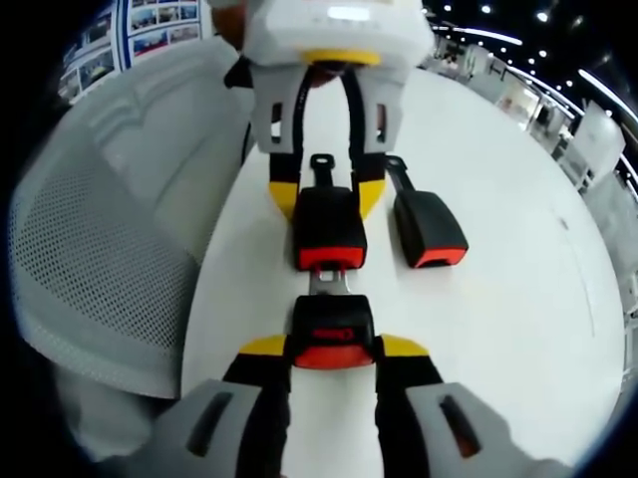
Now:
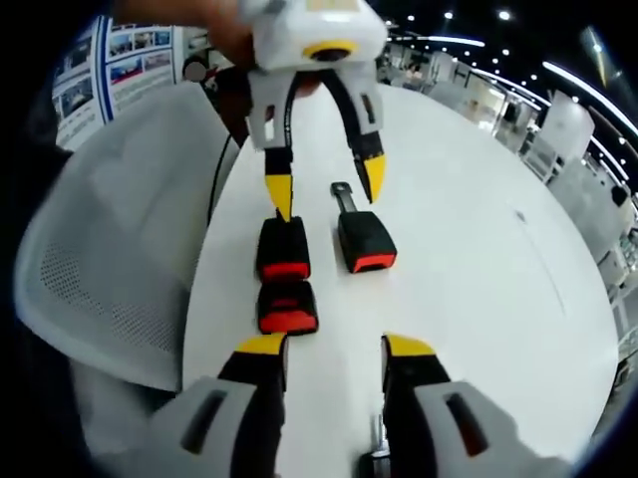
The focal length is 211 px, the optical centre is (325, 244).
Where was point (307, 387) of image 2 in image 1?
[345, 411]
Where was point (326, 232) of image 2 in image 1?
[381, 213]
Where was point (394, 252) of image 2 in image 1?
[465, 247]
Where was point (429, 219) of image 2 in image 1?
[488, 213]
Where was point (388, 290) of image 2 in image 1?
[450, 292]
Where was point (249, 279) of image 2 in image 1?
[280, 263]
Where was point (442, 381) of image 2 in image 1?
on the gripper
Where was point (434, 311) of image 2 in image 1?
[494, 321]
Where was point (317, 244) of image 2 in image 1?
[369, 226]
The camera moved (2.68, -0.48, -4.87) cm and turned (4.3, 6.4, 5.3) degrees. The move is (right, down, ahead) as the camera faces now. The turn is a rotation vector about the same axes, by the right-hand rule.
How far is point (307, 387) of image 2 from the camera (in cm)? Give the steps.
In image 1: (345, 411)
Lens distortion: too large to triangulate
Estimated depth: about 14.7 cm
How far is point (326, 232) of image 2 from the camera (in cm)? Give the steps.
In image 1: (381, 213)
Lens distortion: small
Corrected for the turn = (381, 213) rotated by (-4.3, -6.4, -5.3) degrees = (354, 226)
Disparity in x = 354 - 326 = 28 px
Pixels from centre = 354 - 325 = 29 px
Depth = (focal length * move right - pixels from centre * move ahead) / disparity = (211 * 2.68 - 29 * (-4.87)) / 28 = (565.48 - (-141.23)) / 28 = 706.71 / 28 = 25.2 cm
